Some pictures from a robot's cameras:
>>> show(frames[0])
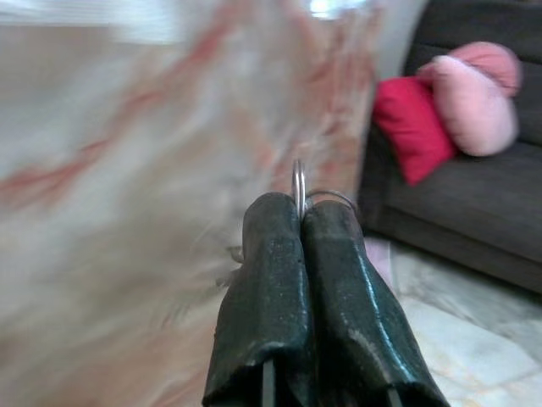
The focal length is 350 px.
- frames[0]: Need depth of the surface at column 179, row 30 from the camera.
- About 200 mm.
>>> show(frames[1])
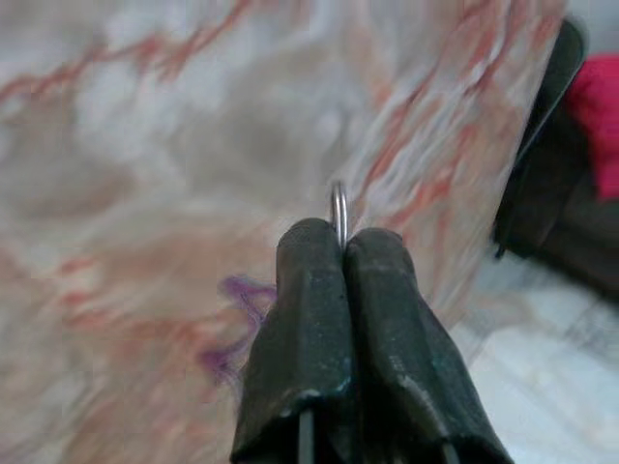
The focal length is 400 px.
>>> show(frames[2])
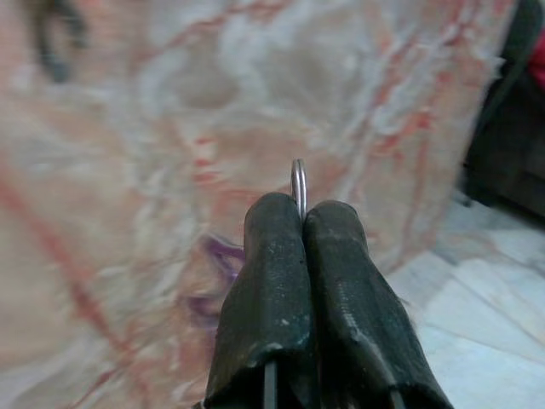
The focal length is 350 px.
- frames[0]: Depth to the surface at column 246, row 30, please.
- About 250 mm.
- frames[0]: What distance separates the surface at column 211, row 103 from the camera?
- About 242 mm.
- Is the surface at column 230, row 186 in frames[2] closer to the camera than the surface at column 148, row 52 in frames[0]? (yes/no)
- No.
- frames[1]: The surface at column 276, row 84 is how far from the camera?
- About 251 mm.
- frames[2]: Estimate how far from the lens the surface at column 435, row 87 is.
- About 562 mm.
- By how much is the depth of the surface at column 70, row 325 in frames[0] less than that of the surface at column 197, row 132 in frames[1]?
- 37 mm.
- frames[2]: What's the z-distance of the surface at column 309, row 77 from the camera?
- About 403 mm.
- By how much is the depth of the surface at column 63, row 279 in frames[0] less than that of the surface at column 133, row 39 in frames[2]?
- 97 mm.
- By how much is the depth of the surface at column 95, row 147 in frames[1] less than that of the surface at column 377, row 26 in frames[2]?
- 228 mm.
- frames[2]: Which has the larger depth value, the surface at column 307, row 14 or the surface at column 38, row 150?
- The surface at column 307, row 14.
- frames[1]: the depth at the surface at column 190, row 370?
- About 329 mm.
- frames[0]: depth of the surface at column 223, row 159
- About 273 mm.
